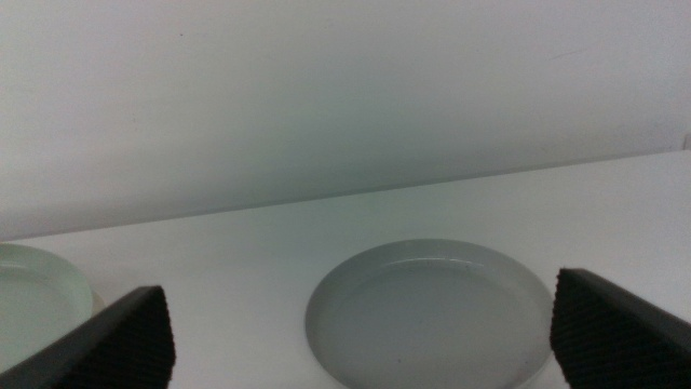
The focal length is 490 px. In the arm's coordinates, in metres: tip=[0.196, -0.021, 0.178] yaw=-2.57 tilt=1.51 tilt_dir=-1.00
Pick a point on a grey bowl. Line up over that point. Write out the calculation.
Grey bowl: at (433, 313)
Spot straight below the gripper: below the picture
Gap right in the picture ≈ 0.050 m
Gap up in the picture ≈ 0.235 m
Picture right, in the arm's axes = (cos(yaw), sin(yaw)) = (cos(-2.57), sin(-2.57)) = (-0.841, -0.541)
Picture up, in the arm's axes = (-sin(yaw), cos(yaw)) = (0.541, -0.841)
Move = gap right · picture right + gap up · picture up = 0.050 · (-0.841, -0.541) + 0.235 · (0.541, -0.841) = (0.085, -0.225) m
Target = tip + move = (0.196, -0.021) + (0.085, -0.225) = (0.281, -0.246) m
Length of the move = √(0.085² + (-0.225)²) = 0.241 m
Lined up before the move (within 0.02 m)? 0.241 ≥ 0.02, so no
